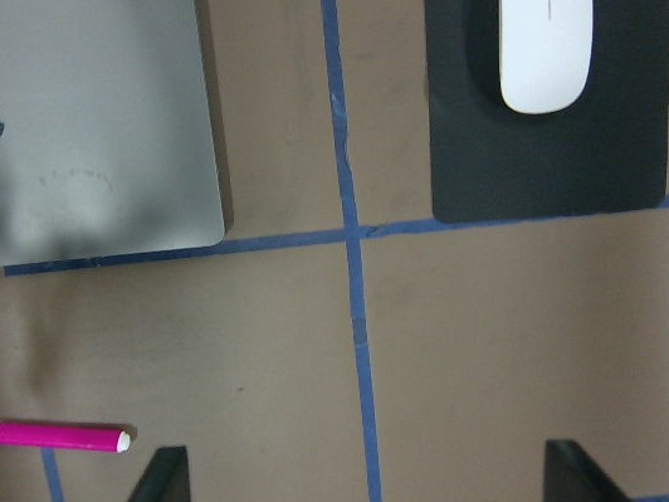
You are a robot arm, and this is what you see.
the surface at (563, 254) depth estimate:
423 mm.
deeper of the surface at (298, 451) and the surface at (126, 29):
The surface at (298, 451).
dist the surface at (367, 233) to the surface at (365, 83):
102 mm.
Euclidean the surface at (165, 175)–the surface at (298, 451):
229 mm.
distance from camera to the surface at (165, 175):
394 mm.
range to the surface at (365, 83):
393 mm.
depth of the surface at (133, 264):
415 mm.
